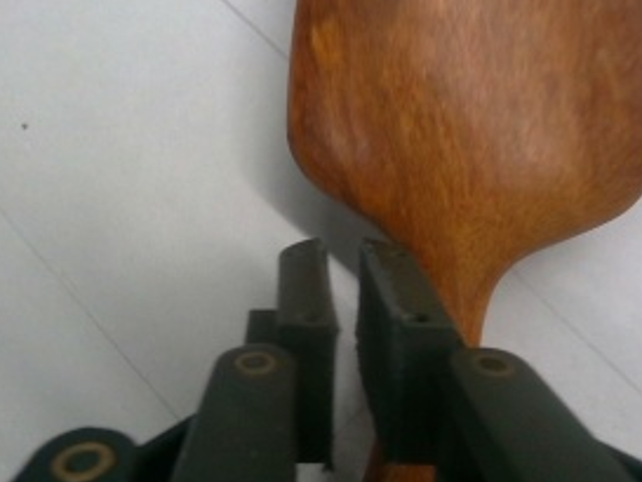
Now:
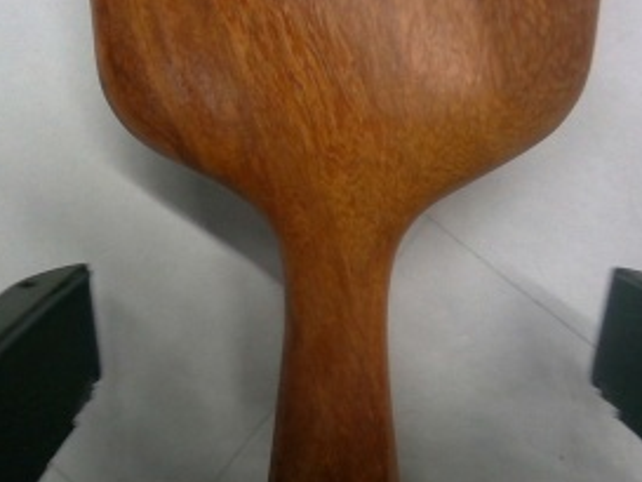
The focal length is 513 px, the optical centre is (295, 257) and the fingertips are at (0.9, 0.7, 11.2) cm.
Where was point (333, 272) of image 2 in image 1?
[449, 296]
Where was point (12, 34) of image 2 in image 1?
[195, 83]
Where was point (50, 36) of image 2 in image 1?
[224, 89]
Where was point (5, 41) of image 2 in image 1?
[188, 88]
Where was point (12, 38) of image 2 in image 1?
[194, 87]
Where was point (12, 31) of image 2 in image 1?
[195, 81]
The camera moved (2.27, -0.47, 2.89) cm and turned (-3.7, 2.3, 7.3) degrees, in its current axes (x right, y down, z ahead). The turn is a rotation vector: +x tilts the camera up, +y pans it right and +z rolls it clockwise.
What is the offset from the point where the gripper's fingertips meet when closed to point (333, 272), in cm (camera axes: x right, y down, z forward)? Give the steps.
In image 1: (449, 296)
Lens distortion: small
With the camera's turn undone = (449, 296) rotated by (3.7, -2.3, -7.3) degrees = (428, 244)
Shift in x = 428 - 333 = 95 px
Pixels from centre = 428 - 295 = 133 px
Depth = (focal length * move right - pixels from centre * move ahead) / shift = (513 * 2.27 - 133 * 2.89) / 95 = (1164.51 - 384.37) / 95 = 780.14 / 95 = 8.2 cm
Right of the camera = (x - centre x) * depth / focal length = (333 - 295) * 8.2 / 513 = 0.6 cm
Down from the camera = (y - centre y) * depth / focal length = (272 - 257) * 8.2 / 513 = 0.2 cm
From the fingertips = (right, down, depth) - fingertips = (0.6, 0.2, 8.2) - (0.9, 0.7, 11.2) = (-0.3, -0.5, -3.0) cm
Between the fingers? maybe
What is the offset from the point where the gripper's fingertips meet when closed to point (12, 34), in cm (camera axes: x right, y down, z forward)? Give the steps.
In image 1: (195, 83)
Lens distortion: small
With the camera's turn undone = (195, 83) rotated by (3.7, -2.3, -7.3) degrees = (147, 59)
Shift in x = 147 - 12 = 135 px
Pixels from centre = 147 - 295 = -148 px
Depth = (focal length * move right - pixels from centre * move ahead) / shift = (513 * 2.27 - (-148) * 2.89) / 135 = (1164.51 - (-427.72)) / 135 = 1592.23 / 135 = 11.8 cm
Right of the camera = (x - centre x) * depth / focal length = (12 - 295) * 11.8 / 513 = -6.5 cm
Down from the camera = (y - centre y) * depth / focal length = (34 - 257) * 11.8 / 513 = -5.1 cm
From the fingertips = (right, down, depth) - fingertips = (-6.5, -5.1, 11.8) - (0.9, 0.7, 11.2) = (-7.4, -5.8, 0.6) cm
Between the fingers? no
